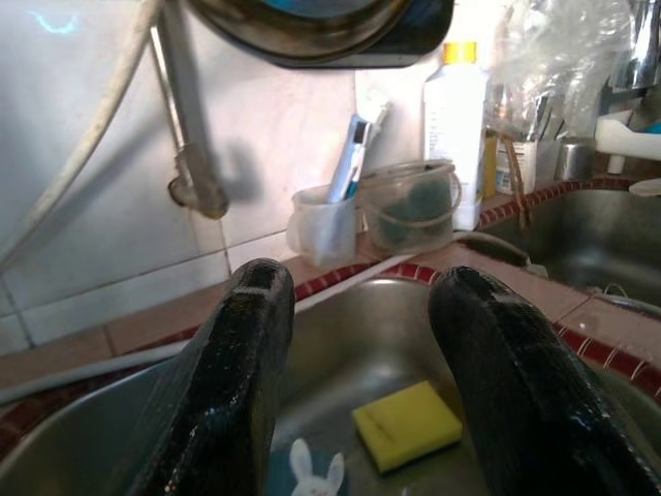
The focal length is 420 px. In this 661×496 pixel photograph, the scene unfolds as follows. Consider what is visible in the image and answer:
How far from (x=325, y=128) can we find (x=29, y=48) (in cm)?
28.3

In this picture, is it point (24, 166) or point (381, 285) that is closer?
point (24, 166)

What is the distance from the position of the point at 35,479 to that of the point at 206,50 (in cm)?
36.7

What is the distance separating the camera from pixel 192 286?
44.6 cm

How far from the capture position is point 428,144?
53.1 cm

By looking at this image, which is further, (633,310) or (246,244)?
(246,244)

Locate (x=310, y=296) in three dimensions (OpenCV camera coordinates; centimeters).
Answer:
(-2.6, 5.2, 44.2)

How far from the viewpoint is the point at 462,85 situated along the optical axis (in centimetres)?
48.6

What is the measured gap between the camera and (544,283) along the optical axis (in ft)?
1.393

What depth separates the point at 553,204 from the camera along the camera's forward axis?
701 mm

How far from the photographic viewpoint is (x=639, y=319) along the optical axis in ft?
1.179

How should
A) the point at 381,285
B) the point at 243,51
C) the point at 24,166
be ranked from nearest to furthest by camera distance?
the point at 24,166
the point at 243,51
the point at 381,285

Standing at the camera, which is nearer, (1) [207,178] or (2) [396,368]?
(1) [207,178]

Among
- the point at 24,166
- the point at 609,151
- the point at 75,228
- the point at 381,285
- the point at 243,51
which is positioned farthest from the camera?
the point at 609,151

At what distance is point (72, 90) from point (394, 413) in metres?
0.426

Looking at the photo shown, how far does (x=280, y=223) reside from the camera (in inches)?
19.35

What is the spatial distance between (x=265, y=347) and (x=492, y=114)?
2.098 ft

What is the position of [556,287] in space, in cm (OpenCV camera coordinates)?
(22.2, 4.1, 41.5)

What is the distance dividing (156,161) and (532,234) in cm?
57.5

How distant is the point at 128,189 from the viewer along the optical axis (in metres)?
0.380

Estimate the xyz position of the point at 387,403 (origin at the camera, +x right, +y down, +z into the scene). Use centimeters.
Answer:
(5.9, 17.2, 45.7)

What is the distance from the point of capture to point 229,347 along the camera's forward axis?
65 mm

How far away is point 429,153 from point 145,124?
0.333m
